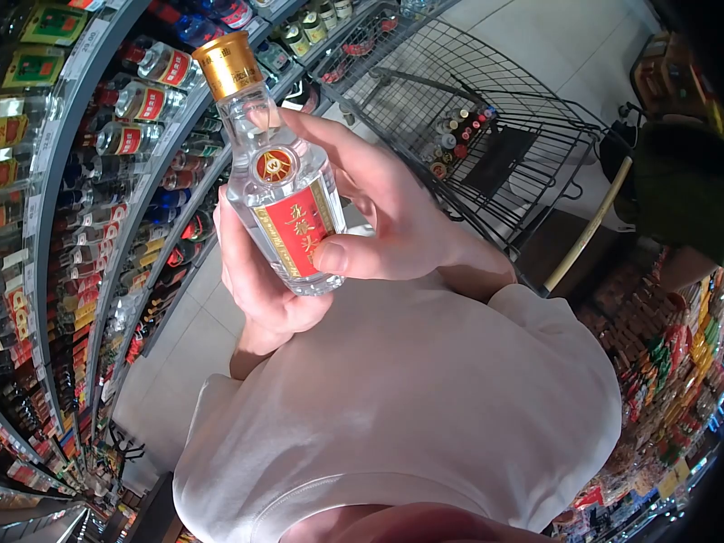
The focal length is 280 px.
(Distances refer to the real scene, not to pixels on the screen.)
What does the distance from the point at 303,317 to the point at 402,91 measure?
3.086 feet

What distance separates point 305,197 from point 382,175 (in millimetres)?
56

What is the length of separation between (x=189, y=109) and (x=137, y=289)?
918mm

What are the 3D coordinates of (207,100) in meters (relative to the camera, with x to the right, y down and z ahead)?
(-0.357, -0.419, 0.500)

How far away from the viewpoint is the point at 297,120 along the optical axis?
0.12m

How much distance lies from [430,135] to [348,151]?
90.0 cm

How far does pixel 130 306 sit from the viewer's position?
983mm

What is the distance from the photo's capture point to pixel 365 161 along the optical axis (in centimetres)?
14.8

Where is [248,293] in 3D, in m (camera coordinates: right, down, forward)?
(-0.077, 0.015, 0.178)

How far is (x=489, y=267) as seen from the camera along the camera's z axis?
290 mm

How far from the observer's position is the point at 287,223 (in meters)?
0.12

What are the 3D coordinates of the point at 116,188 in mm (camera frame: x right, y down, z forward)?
(-631, -224, 488)

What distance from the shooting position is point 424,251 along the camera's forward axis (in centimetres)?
17.5

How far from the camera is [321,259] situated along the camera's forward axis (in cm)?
13.1

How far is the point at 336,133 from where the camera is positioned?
5.28 inches

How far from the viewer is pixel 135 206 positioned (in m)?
0.57
